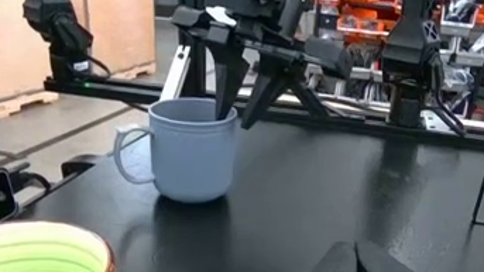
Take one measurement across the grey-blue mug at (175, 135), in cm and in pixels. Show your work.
Physical size ≈ 10.4 cm
Edges: (171, 198), (178, 98)
Apparent size = √((178 - 171)² + (198 - 98)²) = 100 px
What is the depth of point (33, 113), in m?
3.44
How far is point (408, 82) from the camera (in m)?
0.71
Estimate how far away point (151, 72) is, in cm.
392.9
